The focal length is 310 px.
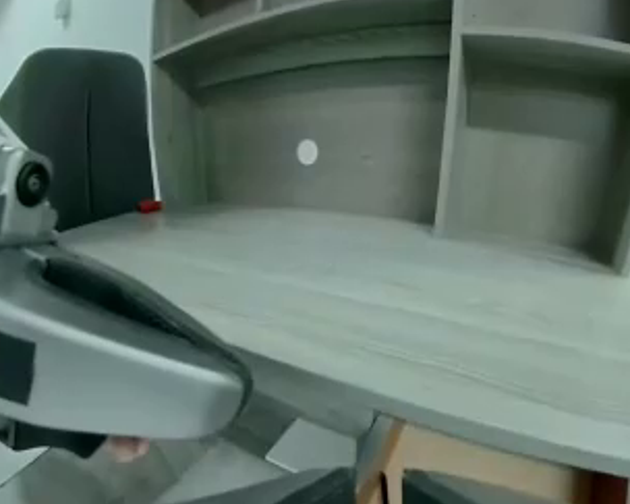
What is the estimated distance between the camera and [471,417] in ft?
0.353

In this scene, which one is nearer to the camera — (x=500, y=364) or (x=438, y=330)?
(x=500, y=364)

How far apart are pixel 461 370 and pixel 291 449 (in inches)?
21.68

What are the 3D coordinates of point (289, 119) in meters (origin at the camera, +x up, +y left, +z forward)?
(0.271, 0.057, 0.648)

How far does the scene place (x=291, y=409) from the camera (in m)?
0.676

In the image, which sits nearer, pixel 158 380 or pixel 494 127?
pixel 158 380

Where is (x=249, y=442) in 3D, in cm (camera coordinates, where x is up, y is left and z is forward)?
(-42.2, 16.5, 63.1)

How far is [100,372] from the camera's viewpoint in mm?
73

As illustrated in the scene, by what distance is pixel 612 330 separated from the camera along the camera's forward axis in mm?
164

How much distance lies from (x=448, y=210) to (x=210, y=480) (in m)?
0.926

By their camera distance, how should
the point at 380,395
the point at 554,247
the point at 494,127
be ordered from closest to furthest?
the point at 380,395 → the point at 554,247 → the point at 494,127

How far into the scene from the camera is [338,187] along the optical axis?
62.4cm

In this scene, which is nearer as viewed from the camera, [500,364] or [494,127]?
[500,364]

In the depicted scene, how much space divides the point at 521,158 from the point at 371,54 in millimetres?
305

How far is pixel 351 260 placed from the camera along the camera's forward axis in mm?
322

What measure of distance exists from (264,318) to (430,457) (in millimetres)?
171

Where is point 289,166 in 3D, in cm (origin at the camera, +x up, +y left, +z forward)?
(17.9, 5.6, 67.7)

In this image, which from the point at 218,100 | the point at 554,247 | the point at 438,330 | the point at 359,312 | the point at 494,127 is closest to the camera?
the point at 438,330

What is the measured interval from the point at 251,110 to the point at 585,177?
2.131 feet

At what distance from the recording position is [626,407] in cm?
9.4

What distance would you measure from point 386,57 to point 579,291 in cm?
47.6

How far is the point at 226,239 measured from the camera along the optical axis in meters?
0.429

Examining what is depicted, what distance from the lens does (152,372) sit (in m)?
0.080
